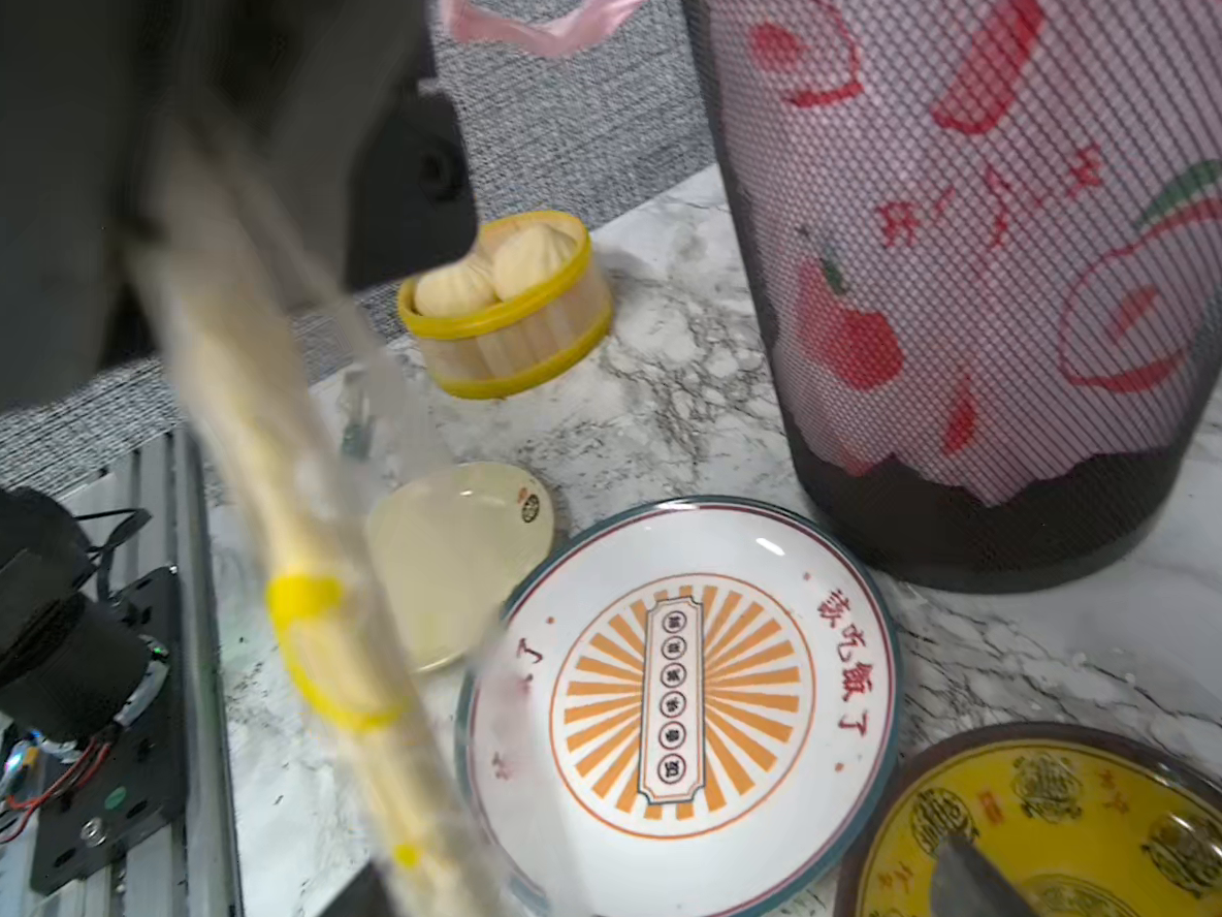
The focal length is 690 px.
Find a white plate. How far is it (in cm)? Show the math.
Position in the image: (778, 719)
Edge pixels: (556, 772), (892, 629)
Span in the image = √((892 - 556)² + (772 - 629)²) = 365 px
Physical span ≈ 15.9 cm
Depth = focal length · physical span / span in the image = 690 · 15.9 / 365 = 30.1 cm
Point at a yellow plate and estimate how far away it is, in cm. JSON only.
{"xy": [1185, 899], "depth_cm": 22.5}
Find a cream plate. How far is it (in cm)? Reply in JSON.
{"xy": [462, 529], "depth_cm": 44.3}
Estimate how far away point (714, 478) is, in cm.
42.5
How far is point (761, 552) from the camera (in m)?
0.36
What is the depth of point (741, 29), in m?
0.21
